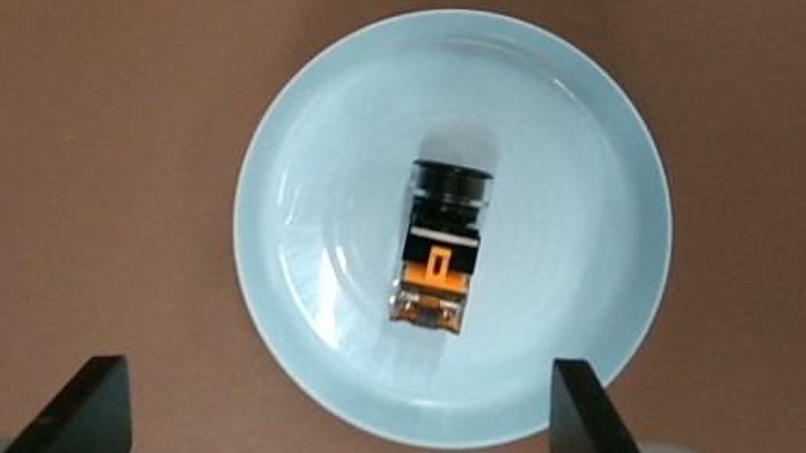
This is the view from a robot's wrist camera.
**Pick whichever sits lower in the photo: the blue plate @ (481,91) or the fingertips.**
The fingertips

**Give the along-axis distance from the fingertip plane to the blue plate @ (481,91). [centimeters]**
Approximately 15.7 cm

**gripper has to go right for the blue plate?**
Yes

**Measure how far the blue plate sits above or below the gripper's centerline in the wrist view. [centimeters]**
Up 6.5 cm

